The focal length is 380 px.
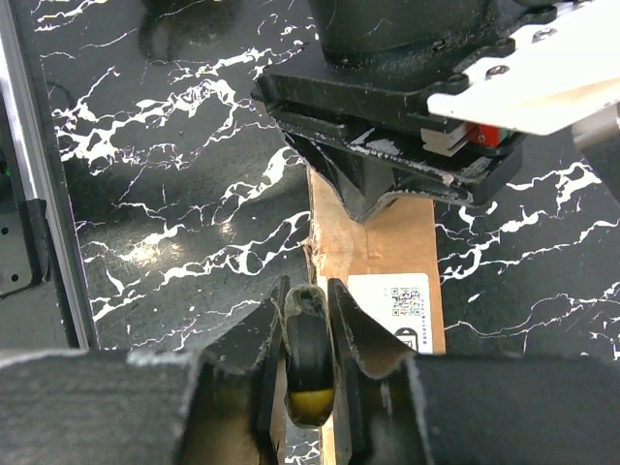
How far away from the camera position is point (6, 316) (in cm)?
30.7

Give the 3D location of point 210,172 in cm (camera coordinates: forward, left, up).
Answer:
(30.9, 8.4, 5.2)

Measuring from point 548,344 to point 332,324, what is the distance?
0.24 metres

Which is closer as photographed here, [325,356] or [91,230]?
[325,356]

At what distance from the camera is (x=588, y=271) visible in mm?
276

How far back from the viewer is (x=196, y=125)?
1.032ft

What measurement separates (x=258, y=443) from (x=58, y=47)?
0.40 metres

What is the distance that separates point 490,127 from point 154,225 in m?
0.28

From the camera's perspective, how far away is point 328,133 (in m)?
0.13

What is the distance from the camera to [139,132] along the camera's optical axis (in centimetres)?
31.8

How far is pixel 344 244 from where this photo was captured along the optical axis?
0.727 ft

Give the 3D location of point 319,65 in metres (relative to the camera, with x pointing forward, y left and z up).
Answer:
(0.126, -0.002, 0.057)

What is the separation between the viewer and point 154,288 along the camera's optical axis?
30.2 centimetres

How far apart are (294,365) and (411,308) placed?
0.411 ft

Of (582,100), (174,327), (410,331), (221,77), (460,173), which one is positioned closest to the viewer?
(582,100)

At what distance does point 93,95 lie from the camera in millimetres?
326

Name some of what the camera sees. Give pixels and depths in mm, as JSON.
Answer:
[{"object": "yellow-and-black utility knife", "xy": [310, 354], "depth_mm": 106}]

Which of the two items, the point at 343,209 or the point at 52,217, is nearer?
the point at 343,209
